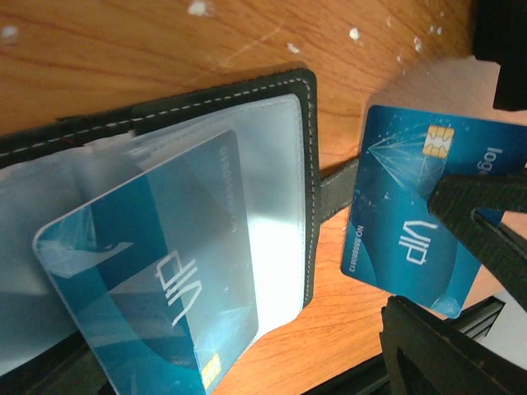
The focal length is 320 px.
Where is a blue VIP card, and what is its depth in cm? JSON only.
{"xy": [149, 267], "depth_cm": 7.4}
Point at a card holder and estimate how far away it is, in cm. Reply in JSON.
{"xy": [74, 160], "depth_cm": 6.9}
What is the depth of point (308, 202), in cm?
12.1
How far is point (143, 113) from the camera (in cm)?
7.5
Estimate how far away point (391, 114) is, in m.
0.122
